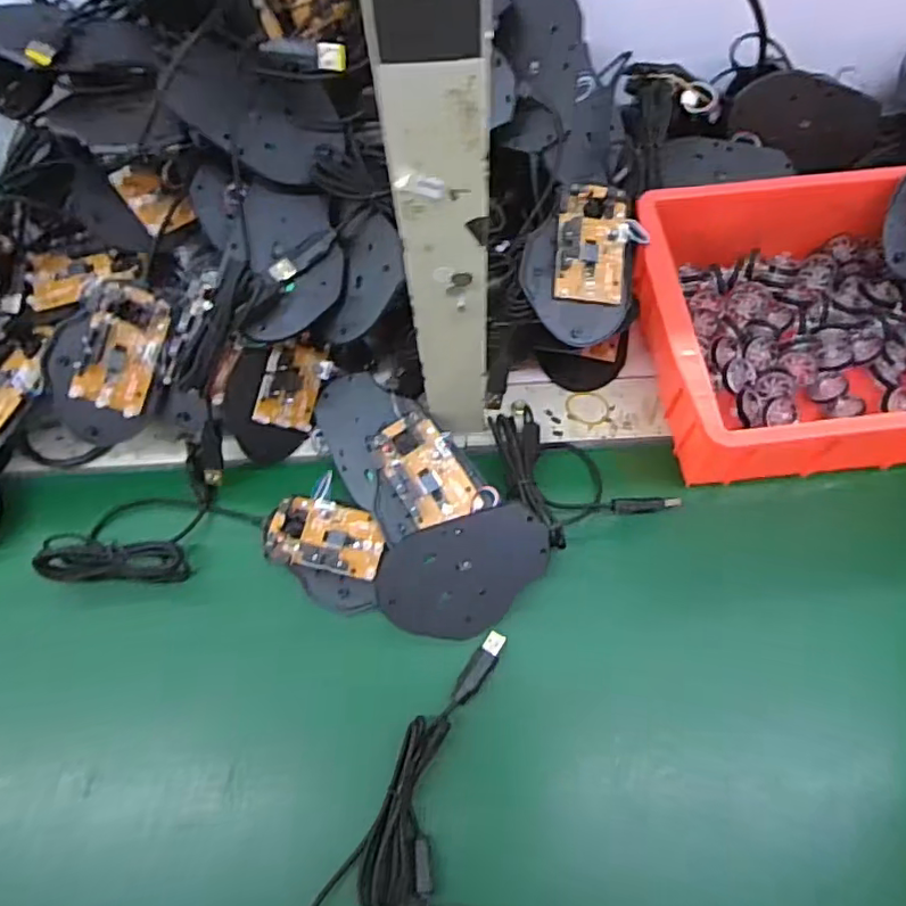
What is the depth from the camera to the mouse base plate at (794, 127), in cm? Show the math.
Opposite edges: (726, 121), (880, 121)
Actual size across the view ≈ 11.8 cm
Size in the image = 880 - 726 = 154 px
Focal length ≈ 640 px
Depth = focal length · actual size / size in the image = 640 · 11.8 / 154 = 49.0 cm
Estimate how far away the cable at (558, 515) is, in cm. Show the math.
Opposite edges: (490, 416), (649, 514)
Actual size across the view ≈ 12.7 cm
Size in the image = √((649 - 490)² + (514 - 416)²) = 187 px
Depth = focal length · actual size / size in the image = 640 · 12.7 / 187 = 43.5 cm
